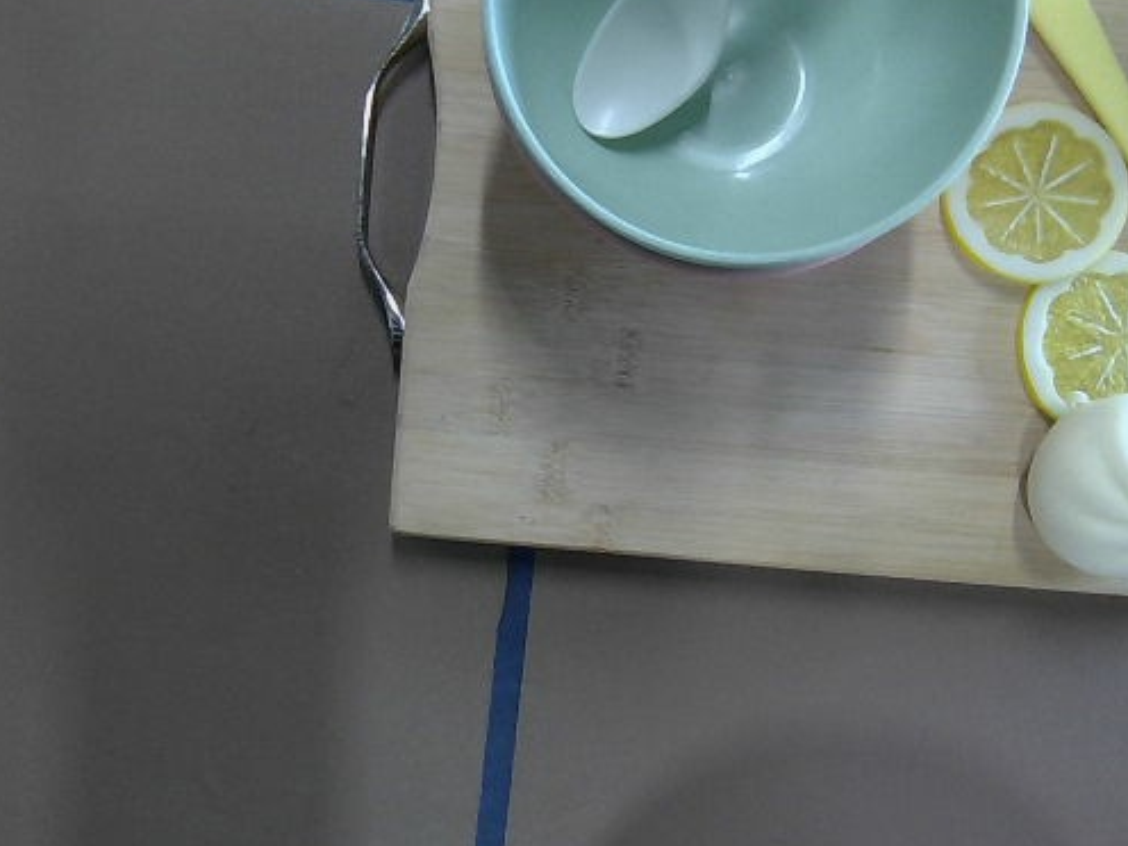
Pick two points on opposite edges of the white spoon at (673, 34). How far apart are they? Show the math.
Physical span ≈ 3.4 cm
Endpoints: (611, 3), (719, 57)
Span in the image = √((719 − 611)² + (57 − 3)²) = 121 px
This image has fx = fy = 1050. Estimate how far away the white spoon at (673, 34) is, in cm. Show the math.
Depth = focal length × physical span ÷ span in the image = 1050 × 3.4 ÷ 121 = 29.5 cm
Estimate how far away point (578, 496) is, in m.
0.338
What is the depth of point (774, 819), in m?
0.351
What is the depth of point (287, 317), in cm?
34.2
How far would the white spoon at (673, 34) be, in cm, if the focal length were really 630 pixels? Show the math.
Depth = focal length × physical span ÷ span in the image = 630 × 3.4 ÷ 121 = 17.7 cm
